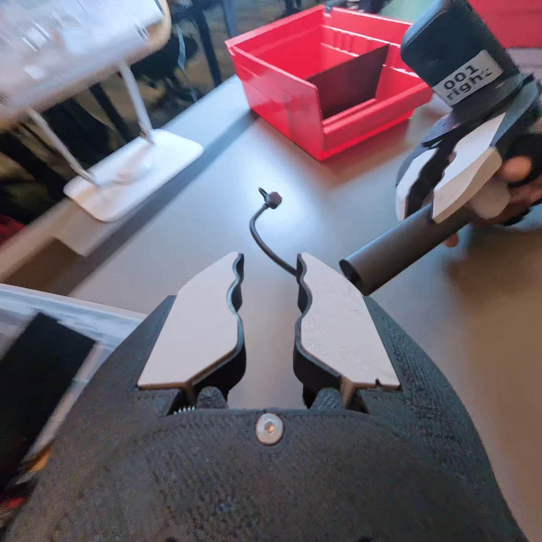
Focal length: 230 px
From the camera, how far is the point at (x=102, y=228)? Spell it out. Three hundred sixty-two millimetres.
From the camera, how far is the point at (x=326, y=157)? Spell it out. Three hundred fifty-seven millimetres.
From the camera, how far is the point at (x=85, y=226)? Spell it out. Three hundred seventy-one millimetres.
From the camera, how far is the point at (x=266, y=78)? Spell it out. Three hundred sixty millimetres.
